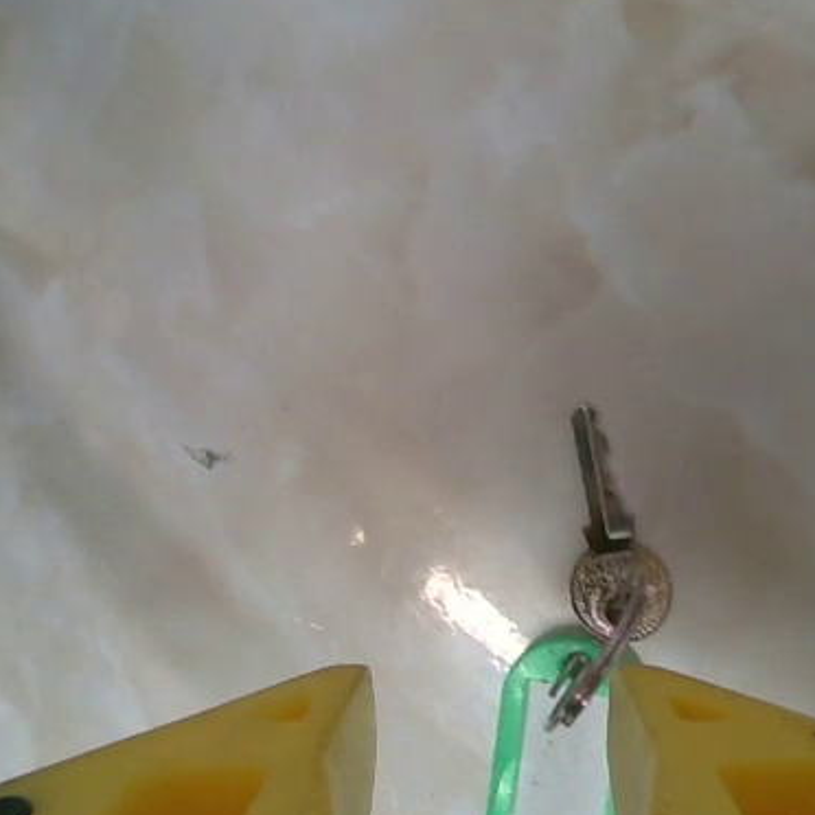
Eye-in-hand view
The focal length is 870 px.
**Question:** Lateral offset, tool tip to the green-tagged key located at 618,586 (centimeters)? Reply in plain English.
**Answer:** Centering the tool tip on the green-tagged key located at 618,586 calls for a sideways translation of 1.9 cm to the right.

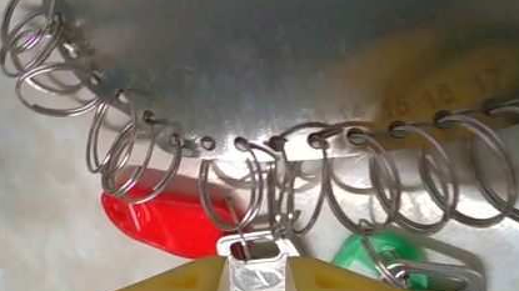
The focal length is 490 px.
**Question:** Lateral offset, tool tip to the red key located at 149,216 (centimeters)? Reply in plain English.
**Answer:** Centering the tool tip on the red key located at 149,216 calls for a sideways translation of 3.1 cm to the left.

